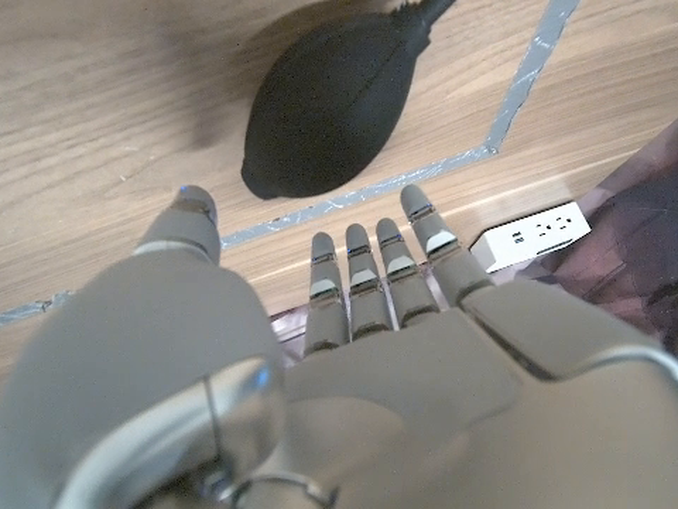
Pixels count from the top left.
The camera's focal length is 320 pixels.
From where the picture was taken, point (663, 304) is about 0.456 m away.
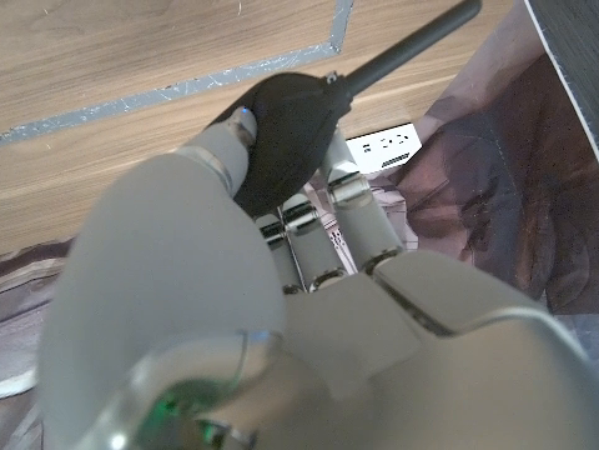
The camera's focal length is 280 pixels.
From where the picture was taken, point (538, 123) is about 0.567 m away.
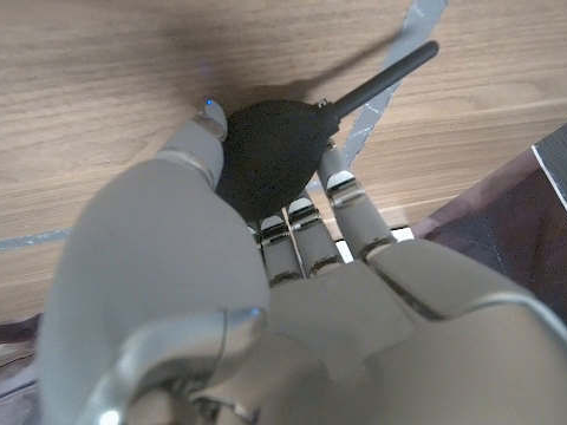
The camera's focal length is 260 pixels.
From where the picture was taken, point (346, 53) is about 0.132 m away.
